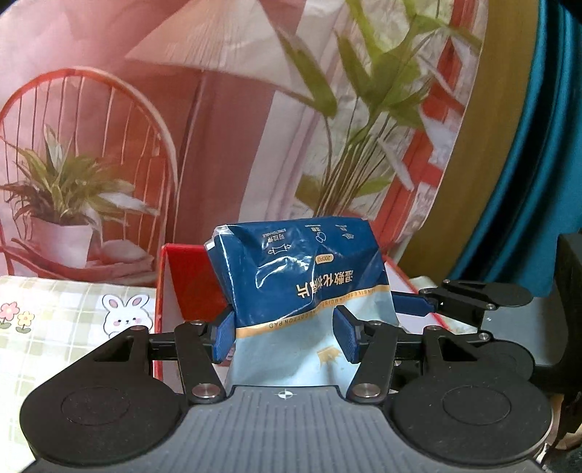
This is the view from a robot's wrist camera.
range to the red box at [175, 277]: 28.6cm
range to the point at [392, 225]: 54.9cm
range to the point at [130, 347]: 7.9cm
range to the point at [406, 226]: 54.5cm
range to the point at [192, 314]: 32.2cm
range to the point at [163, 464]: 3.4cm
